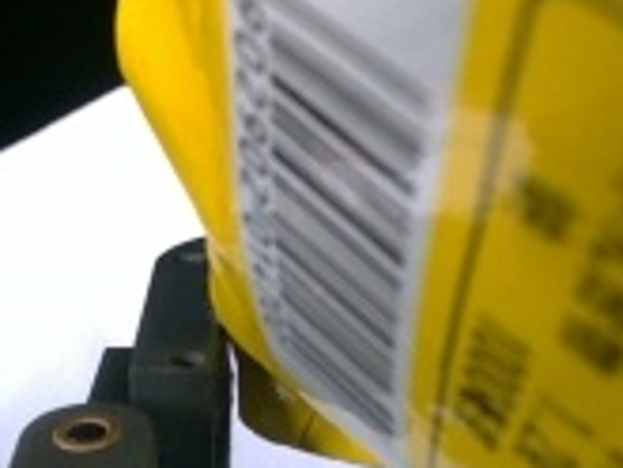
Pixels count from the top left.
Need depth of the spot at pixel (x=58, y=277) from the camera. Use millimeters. About 327 mm
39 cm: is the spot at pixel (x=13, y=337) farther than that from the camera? No
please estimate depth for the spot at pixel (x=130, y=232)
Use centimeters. About 33.3 cm
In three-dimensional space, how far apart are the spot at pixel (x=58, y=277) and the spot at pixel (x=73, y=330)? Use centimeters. About 3.3 cm
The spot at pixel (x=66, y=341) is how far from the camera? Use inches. About 11.8 in
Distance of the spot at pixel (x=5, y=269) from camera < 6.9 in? No
